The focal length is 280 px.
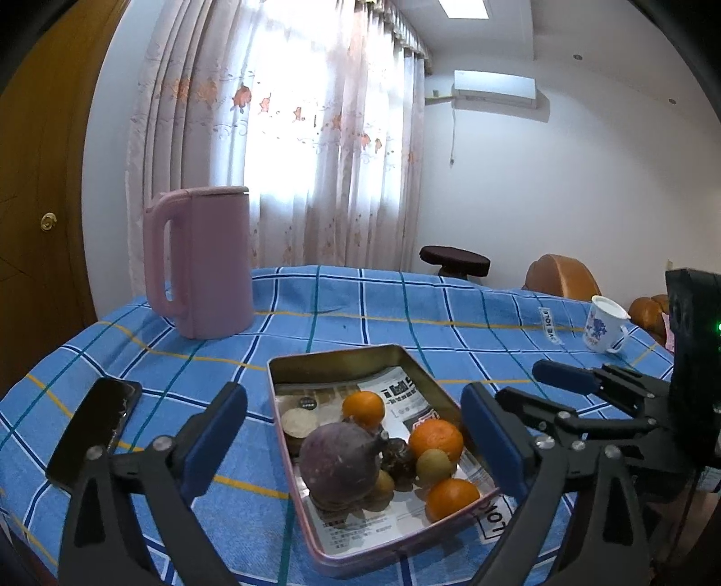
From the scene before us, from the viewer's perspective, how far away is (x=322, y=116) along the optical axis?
3.965ft

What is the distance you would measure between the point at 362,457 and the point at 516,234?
2650mm

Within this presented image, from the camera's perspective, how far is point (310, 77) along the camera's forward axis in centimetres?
102.0

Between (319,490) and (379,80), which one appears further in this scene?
(379,80)

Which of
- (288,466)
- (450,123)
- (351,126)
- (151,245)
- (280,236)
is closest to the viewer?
(288,466)

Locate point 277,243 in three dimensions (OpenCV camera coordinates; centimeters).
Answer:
(-35.7, -31.0, 125.4)

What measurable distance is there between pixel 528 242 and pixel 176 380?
2.703m

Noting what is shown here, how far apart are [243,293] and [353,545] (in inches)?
13.92

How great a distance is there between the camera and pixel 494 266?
7.768 feet

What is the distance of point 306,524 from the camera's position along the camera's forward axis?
114mm

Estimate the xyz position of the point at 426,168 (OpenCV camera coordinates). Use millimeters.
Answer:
(726, -1375, 2400)

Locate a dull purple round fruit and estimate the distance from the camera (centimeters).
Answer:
[338, 464], 12.9 centimeters

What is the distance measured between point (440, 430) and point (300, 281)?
0.362 metres

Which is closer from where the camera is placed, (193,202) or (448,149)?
(193,202)

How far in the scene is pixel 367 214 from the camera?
180.8 cm

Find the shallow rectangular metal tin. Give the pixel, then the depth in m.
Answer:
[289,374], 0.275 m

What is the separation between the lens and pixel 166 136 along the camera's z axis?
60.0 centimetres

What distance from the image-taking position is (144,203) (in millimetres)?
629

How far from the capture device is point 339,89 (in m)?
1.130
